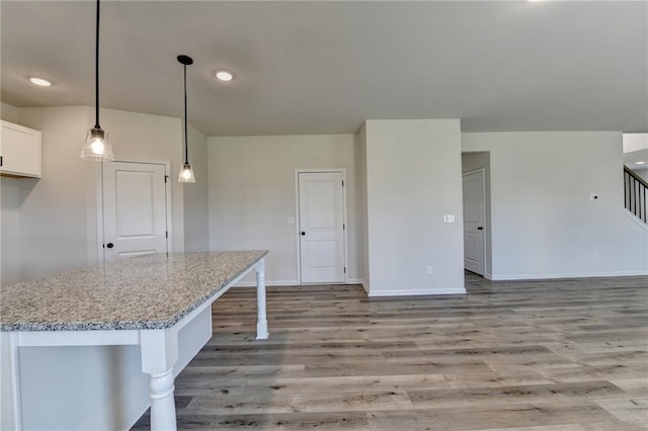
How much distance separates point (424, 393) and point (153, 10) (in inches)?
122

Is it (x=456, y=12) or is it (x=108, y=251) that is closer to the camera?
(x=456, y=12)

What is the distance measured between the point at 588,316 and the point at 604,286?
1.69 metres

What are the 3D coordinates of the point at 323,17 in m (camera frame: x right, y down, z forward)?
(0.00, -1.33, 1.88)

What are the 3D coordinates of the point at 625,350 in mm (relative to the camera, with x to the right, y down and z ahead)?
(2581, 1158, 2393)

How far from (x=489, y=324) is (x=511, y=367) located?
34.7 inches

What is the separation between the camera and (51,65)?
2396 millimetres

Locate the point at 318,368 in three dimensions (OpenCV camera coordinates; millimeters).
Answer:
(-44, 1211, 2205)

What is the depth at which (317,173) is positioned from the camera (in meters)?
4.77

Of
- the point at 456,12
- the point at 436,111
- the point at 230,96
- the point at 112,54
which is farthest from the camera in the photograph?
the point at 436,111

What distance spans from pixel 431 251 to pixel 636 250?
3898mm

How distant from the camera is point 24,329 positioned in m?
1.01

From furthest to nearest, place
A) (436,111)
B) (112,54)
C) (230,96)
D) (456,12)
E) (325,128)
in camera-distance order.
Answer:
(325,128) > (436,111) > (230,96) > (112,54) > (456,12)

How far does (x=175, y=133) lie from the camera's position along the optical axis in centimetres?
379

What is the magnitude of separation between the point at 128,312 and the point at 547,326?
3.66 m

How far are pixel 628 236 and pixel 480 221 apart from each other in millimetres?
2422

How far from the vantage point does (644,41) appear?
2254 millimetres

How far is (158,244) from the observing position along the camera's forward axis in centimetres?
371

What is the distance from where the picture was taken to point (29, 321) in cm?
102

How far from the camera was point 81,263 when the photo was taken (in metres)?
3.30

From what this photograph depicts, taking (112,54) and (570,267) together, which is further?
(570,267)

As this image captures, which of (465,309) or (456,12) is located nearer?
(456,12)

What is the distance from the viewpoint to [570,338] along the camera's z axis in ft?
8.63
